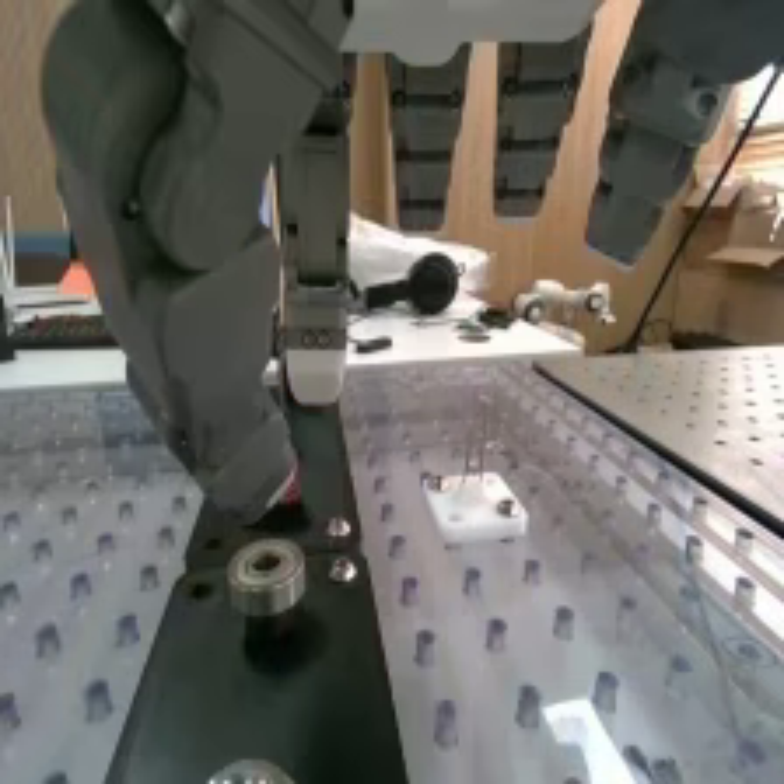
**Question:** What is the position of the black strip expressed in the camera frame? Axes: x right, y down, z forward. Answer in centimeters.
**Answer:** -1.5, 6.0, 13.3

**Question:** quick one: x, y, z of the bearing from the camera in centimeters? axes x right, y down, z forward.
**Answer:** -3.8, 4.1, 14.2

